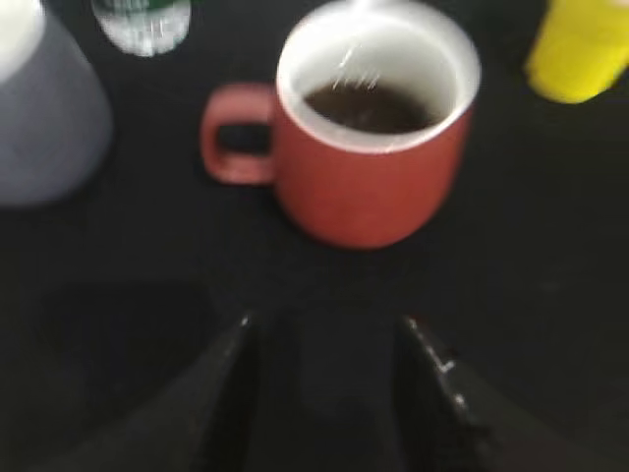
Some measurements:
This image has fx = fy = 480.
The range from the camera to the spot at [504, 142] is 0.278 m.
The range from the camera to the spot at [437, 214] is 0.256 m.
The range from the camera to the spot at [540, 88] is 0.297 m.
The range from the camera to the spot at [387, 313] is 0.231 m.
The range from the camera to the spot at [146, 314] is 0.231 m.
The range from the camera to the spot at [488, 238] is 0.249 m.
